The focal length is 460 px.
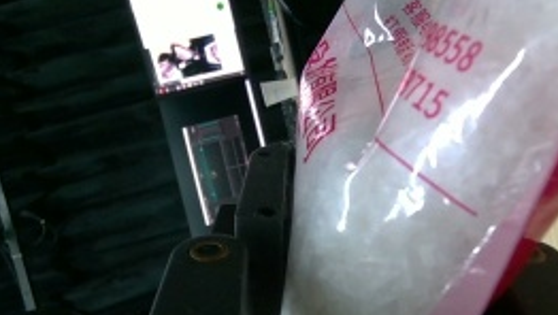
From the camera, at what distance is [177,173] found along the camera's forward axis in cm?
200.4

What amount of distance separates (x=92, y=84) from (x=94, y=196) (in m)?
0.60

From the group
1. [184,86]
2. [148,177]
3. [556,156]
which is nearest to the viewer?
[556,156]

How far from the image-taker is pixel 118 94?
8.344 feet

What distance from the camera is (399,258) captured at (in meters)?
0.07

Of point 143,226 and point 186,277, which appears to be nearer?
point 186,277

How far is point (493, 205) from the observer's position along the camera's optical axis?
0.192ft

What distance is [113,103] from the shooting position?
2.54 metres

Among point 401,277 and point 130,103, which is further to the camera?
point 130,103

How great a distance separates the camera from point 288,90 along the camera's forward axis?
152.5 cm

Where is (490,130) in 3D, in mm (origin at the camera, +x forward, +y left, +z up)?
(59, -28, 3)

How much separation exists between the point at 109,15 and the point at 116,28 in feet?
0.25

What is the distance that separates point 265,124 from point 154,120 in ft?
2.87

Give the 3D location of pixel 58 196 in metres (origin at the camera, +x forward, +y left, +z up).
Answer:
(2.557, 1.179, -0.216)

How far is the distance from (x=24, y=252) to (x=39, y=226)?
16.8 centimetres

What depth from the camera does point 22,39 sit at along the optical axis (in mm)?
2611

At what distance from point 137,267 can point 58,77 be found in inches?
43.29

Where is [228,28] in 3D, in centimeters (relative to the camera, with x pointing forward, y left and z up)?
(190.2, 19.6, 51.4)

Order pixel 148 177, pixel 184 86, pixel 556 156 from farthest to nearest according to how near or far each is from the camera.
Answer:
1. pixel 148 177
2. pixel 184 86
3. pixel 556 156

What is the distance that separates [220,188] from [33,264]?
4.288ft

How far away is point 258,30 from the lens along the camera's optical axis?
2.01m

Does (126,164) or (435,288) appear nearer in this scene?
(435,288)

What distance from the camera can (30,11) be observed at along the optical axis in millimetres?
2618
